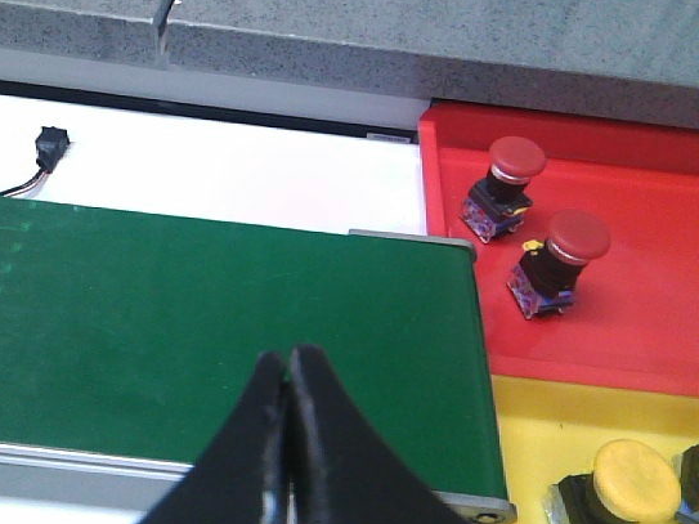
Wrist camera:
The distance from the gripper fingertips to the yellow-capped button at (635, 482) is what? Measure in centimetres. Reply in plain English.
The distance from the fingertips to the yellow-capped button at (635, 482) is 24.7 centimeters.

The distance from the gripper fingertips to the red tray at (628, 334) is what? Measure in centimetres. Reply in plain English.
The distance from the fingertips to the red tray at (628, 334) is 38.7 centimeters.

The distance from the gripper fingertips to the red button at (516, 156) is what? Measure in centimetres. Reply in plain English.
The distance from the fingertips to the red button at (516, 156) is 35.8 centimeters.

The distance from the gripper fingertips to the yellow tray at (554, 424) is what? Measure in centimetres. Reply in plain English.
The distance from the fingertips to the yellow tray at (554, 424) is 32.3 centimeters.

